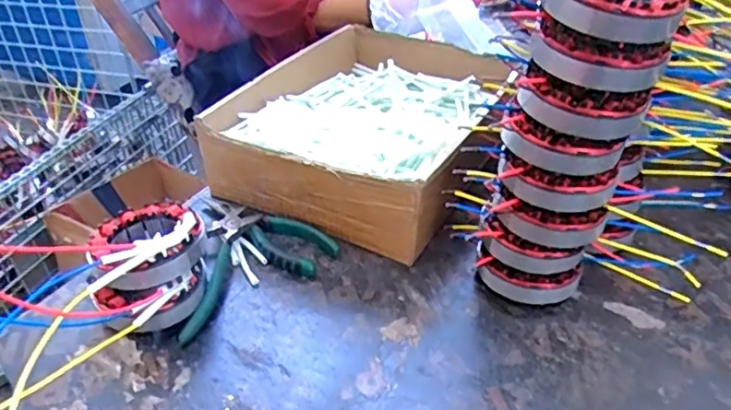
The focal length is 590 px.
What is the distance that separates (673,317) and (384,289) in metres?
0.238

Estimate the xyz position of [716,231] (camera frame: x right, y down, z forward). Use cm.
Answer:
(34.4, 2.6, 58.2)

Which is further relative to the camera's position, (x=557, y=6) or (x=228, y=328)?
(x=228, y=328)

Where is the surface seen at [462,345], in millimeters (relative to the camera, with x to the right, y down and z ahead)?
(75, 109, 460)

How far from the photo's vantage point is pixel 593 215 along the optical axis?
446 millimetres

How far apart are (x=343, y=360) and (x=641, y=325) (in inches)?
9.53

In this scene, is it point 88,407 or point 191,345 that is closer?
point 88,407

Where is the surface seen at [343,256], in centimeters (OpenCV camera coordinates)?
(-2.0, 4.7, 54.2)

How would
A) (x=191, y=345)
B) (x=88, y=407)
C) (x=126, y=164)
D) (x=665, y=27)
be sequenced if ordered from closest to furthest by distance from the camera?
(x=665, y=27)
(x=88, y=407)
(x=191, y=345)
(x=126, y=164)

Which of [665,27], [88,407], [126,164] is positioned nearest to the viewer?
[665,27]

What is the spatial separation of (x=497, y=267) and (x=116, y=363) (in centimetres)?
30.8

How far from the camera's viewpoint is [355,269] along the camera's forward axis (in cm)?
53.0

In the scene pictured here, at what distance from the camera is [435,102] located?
2.377 ft

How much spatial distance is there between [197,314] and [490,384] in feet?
0.758

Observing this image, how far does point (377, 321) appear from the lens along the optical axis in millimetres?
482

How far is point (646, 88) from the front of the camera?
386mm

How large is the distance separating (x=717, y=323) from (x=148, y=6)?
1.124 m

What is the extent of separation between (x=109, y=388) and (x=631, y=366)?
1.260ft

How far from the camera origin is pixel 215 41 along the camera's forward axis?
1.036 m

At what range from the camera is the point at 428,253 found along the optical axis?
54.8 centimetres

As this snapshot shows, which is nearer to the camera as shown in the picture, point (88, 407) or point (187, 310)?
point (88, 407)

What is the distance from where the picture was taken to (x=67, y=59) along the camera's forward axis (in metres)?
1.421

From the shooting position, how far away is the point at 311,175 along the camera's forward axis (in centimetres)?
52.2
